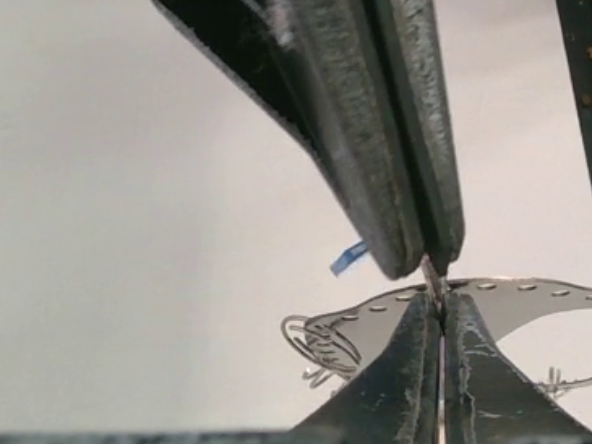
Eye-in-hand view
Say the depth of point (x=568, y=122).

45.3 cm

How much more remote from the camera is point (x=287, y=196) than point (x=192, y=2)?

36.8 cm

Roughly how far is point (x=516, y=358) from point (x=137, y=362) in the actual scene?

24.6 cm

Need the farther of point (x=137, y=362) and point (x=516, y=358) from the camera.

point (x=137, y=362)

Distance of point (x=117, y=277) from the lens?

52.1 cm

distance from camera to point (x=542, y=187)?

43.9 cm

